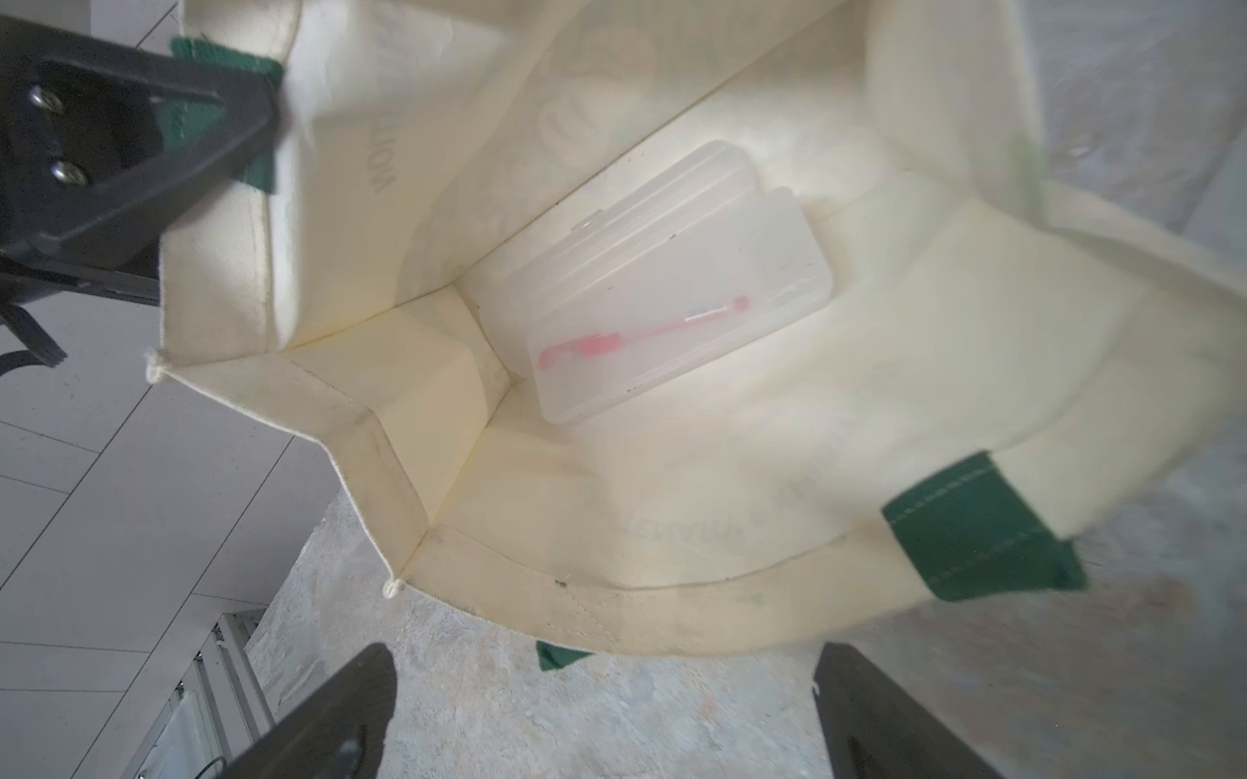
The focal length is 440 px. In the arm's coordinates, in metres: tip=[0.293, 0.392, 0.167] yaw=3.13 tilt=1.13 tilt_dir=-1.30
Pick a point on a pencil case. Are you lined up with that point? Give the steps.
Pencil case: at (655, 284)
Where the gripper would land if lowered vertically: (777, 691)
Gap right in the picture ≈ -0.020 m
Gap up in the picture ≈ 0.208 m
Picture right, in the arm's axes = (cos(yaw), sin(yaw)) = (cos(3.13), sin(3.13)) = (-1.000, 0.012)
Picture up, in the arm's axes = (-sin(yaw), cos(yaw)) = (-0.012, -1.000)
Move = gap right * picture right + gap up * picture up = -0.020 * (-1.000, 0.012) + 0.208 * (-0.012, -1.000) = (0.018, -0.208) m
Target = tip + move = (0.293, 0.392) + (0.018, -0.208) = (0.311, 0.184) m
Length of the move = sqrt(0.018^2 + (-0.208)^2) = 0.209 m
Lined up (within 0.02 m)? 0.209 >= 0.02, so no
